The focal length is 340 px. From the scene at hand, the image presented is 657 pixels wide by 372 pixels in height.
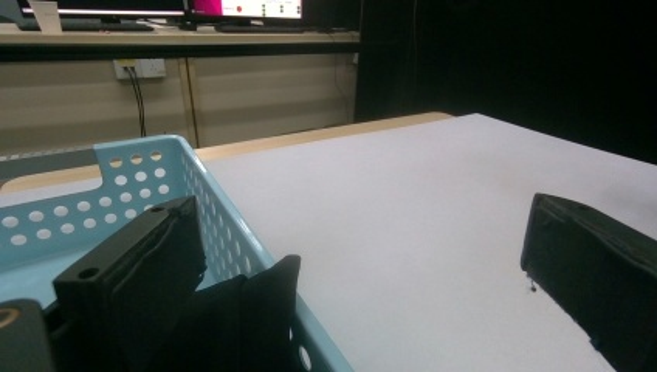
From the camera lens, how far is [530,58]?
0.99 m

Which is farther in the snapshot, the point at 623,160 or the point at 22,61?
the point at 22,61

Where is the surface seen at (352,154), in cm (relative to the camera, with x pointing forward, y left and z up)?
(49.1, -3.4, 4.6)

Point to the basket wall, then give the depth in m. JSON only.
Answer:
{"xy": [225, 225], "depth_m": 0.191}

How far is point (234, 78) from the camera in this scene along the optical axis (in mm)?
1502

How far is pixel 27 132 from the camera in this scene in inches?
44.44

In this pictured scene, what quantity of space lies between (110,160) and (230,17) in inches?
65.49

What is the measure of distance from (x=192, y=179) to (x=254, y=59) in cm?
140.2

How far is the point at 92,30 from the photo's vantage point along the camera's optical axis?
52.11 inches

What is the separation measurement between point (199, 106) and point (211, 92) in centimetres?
8.2

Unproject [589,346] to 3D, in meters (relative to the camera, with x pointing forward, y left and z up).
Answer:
(0.223, -0.174, -0.107)

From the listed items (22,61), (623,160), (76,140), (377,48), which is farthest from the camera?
(377,48)

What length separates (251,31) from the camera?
1.63 meters

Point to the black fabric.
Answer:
(259, 309)

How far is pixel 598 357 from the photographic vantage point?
0.22 m

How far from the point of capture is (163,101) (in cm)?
135.7

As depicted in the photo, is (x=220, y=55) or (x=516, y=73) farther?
(x=220, y=55)

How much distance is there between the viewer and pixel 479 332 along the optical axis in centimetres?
22.9

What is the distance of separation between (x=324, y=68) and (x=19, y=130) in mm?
1252
